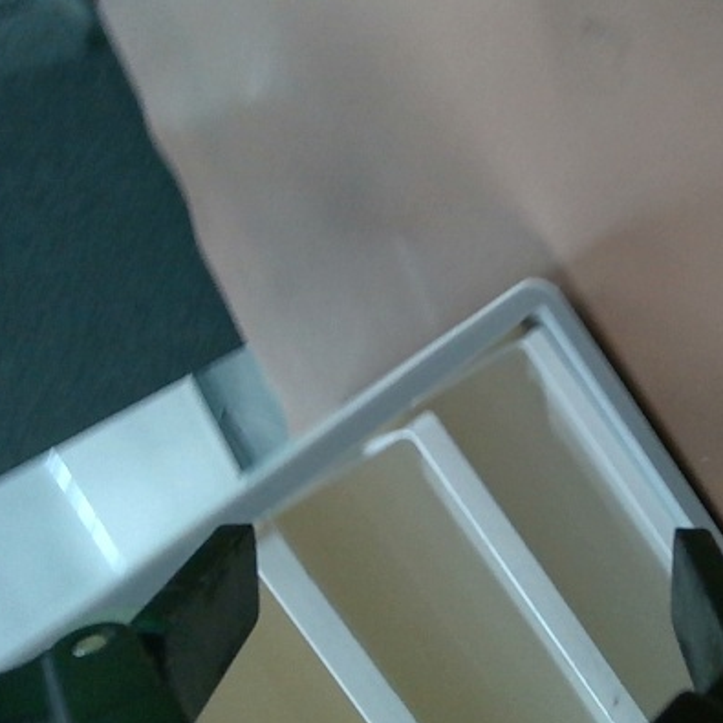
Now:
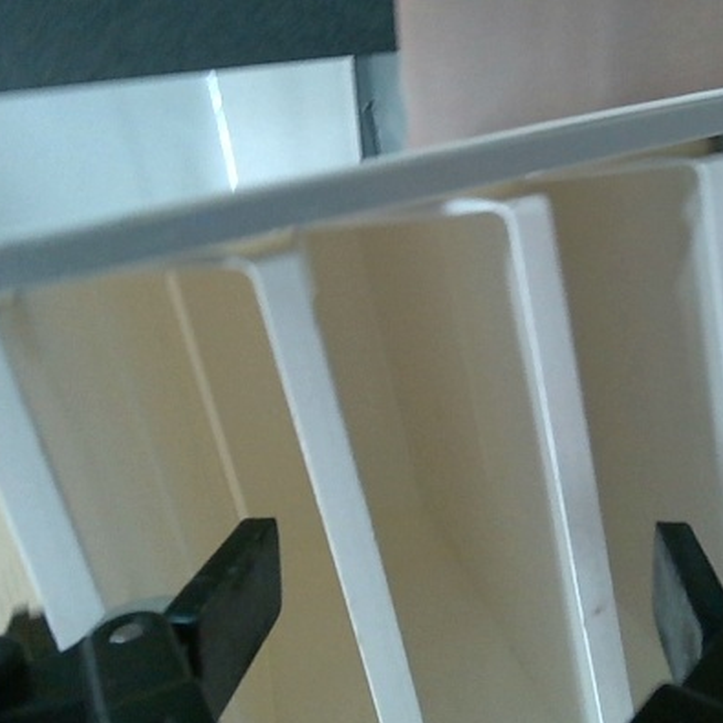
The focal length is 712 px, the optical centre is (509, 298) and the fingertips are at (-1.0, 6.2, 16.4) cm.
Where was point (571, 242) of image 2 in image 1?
[465, 436]
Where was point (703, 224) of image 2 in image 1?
[546, 379]
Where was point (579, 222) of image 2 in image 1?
[463, 419]
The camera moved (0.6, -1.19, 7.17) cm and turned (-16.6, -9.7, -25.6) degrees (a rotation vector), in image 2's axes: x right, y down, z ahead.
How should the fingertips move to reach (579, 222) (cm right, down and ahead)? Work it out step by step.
Match in image 1: (463, 419)
Lens distortion: small
Without the rotation = (463, 419) rotated by (16.6, 9.7, 25.6) degrees = (579, 213)
Shift in y = 213 − 222 = -9 px, too small to triangulate
Depth ≈ 28.2 cm
Right of the camera = (x − centre x) × depth / focal length = (579 − 509) × 28.2 / 712 = 2.8 cm
Down from the camera = (y − centre y) × depth / focal length = (222 − 298) × 28.2 / 712 = -3.0 cm
Offset = (right, down, depth) − fingertips = (2.8, -3.0, 28.2) − (-1.0, 6.2, 16.4) = (3.8, -9.2, 11.8) cm
Would closing now pinch that exact spot? no
